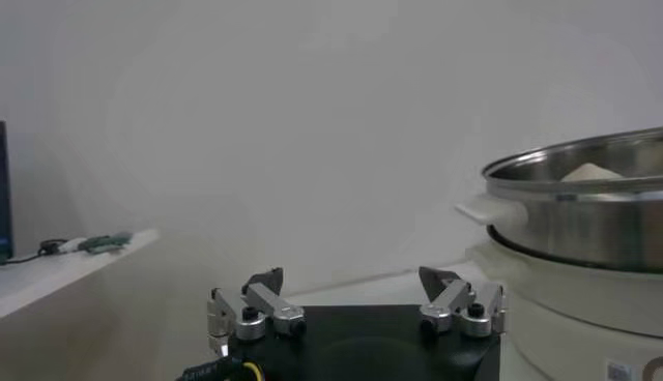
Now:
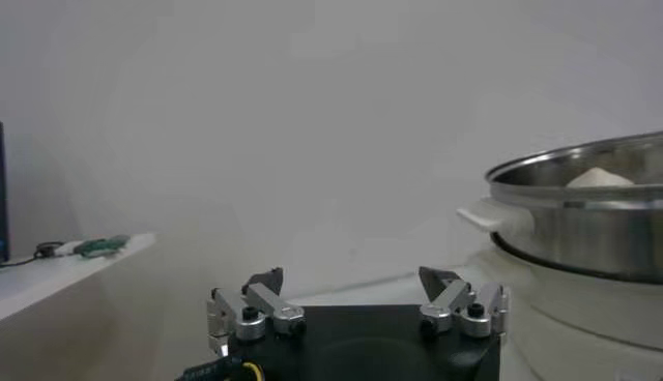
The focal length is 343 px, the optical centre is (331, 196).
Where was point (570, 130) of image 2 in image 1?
[565, 127]
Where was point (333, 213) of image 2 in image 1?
[332, 210]
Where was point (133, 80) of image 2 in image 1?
[134, 79]
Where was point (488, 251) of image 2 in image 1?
[484, 244]
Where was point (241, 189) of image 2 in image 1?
[242, 187]
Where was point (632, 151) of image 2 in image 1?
[623, 147]
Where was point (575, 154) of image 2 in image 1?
[569, 151]
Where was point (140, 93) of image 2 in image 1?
[141, 92]
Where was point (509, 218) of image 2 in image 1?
[504, 212]
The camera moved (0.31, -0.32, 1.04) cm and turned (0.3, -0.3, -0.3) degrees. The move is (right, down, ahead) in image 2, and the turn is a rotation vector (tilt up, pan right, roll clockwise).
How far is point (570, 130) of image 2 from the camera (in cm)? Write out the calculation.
Same point in image 1: (565, 127)
Lens distortion: small
With the camera's turn undone = (565, 127) rotated by (-0.3, 0.3, 0.3) degrees = (568, 130)
Parallax in x = 568 - 570 = -2 px, too small to triangulate
Depth by eye ≈ 64.1 cm
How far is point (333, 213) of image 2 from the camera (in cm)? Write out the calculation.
Same point in image 1: (332, 210)
Lens distortion: small
With the camera's turn undone = (332, 210) rotated by (-0.3, 0.3, 0.3) degrees = (334, 212)
Parallax in x = 334 - 333 = 1 px, too small to triangulate
Depth by eye ≈ 69.6 cm
